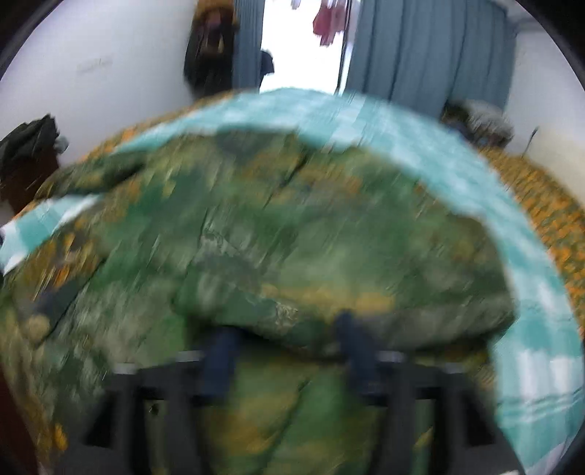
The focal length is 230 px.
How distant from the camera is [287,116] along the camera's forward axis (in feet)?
1.97

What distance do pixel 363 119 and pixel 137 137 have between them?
77.1cm

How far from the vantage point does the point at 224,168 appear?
295mm

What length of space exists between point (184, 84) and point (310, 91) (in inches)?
58.64

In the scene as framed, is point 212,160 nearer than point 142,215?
No

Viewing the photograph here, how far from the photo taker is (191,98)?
1.81 m

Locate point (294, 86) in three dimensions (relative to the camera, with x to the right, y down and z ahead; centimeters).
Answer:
(3.7, -109.4, 117.9)

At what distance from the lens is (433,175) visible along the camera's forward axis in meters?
0.44

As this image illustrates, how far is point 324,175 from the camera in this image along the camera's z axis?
287 mm

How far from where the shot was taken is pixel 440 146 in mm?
666

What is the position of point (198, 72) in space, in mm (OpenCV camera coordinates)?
(-884, -1768, 1519)

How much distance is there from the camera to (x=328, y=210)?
0.23m

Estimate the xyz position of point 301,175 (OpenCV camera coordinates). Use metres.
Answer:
(0.017, -0.104, 0.288)

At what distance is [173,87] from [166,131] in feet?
5.85

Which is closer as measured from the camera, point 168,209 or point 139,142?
point 168,209

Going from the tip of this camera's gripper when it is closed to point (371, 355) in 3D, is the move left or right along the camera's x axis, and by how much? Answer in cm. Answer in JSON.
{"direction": "right", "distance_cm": 2.9}

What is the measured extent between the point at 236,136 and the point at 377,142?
38.6cm

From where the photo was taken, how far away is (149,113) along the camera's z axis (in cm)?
144.9

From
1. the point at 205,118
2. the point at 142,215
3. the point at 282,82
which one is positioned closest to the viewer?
the point at 142,215

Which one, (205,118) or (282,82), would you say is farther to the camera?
(282,82)

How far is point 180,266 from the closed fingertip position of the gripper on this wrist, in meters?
0.09

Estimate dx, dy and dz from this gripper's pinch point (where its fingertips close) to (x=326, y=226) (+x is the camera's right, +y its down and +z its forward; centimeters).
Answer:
(3.5, -6.1, 8.3)

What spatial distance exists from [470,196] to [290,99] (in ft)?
2.67

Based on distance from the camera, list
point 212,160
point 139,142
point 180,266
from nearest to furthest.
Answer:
point 180,266 < point 212,160 < point 139,142

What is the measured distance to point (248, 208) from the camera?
0.746ft

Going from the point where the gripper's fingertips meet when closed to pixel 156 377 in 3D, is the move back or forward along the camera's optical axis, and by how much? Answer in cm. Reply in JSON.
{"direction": "back", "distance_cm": 7.4}

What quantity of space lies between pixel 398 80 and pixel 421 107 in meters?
0.34
